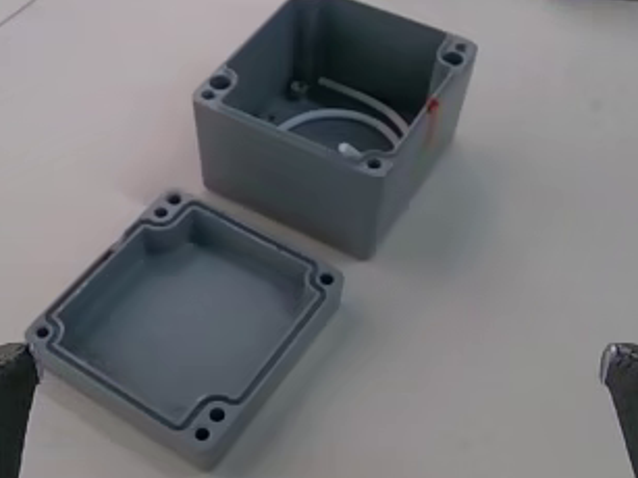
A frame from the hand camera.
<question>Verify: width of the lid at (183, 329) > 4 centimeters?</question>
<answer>Yes.</answer>
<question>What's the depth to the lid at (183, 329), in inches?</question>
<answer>Roughly 10.5 inches.</answer>
